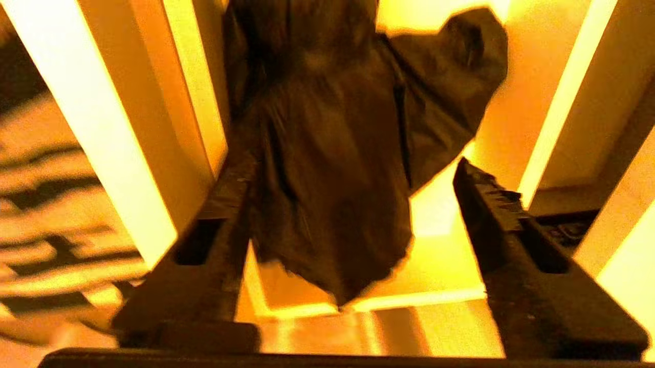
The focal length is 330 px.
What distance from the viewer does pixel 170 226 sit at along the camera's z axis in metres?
0.159

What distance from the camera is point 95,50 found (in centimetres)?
11.5

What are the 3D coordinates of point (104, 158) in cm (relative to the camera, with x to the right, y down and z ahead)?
(-9.1, -1.0, 13.3)

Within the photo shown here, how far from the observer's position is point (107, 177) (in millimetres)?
137

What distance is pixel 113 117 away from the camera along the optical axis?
0.128m

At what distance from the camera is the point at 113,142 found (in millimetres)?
132

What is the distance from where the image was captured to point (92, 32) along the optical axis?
11.3 cm

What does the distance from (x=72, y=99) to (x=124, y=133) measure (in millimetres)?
20

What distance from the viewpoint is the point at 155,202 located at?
0.494 feet

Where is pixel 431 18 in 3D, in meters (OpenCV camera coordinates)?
(0.062, -0.100, 0.198)

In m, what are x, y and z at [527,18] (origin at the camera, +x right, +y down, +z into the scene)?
(0.111, -0.092, 0.181)

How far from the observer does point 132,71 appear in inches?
5.34

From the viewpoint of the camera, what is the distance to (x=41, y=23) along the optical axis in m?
0.106
